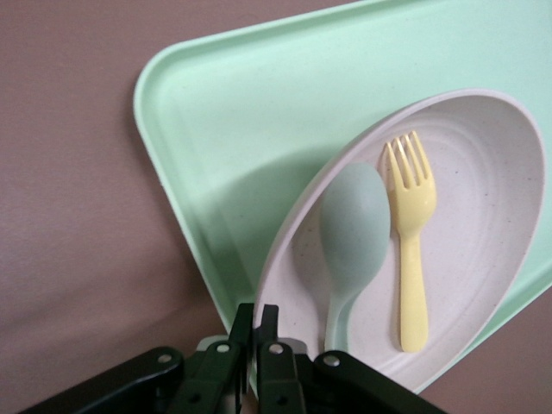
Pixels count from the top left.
Pixel 109,226 is how far from pixel 486,175? Answer in mm. Answer: 204 mm.
Are the camera and pixel 315,231 separated by more than 300 mm? Answer: No.
Am I right that pixel 486,175 is closer to the camera than pixel 9,216, or not? Answer: No.
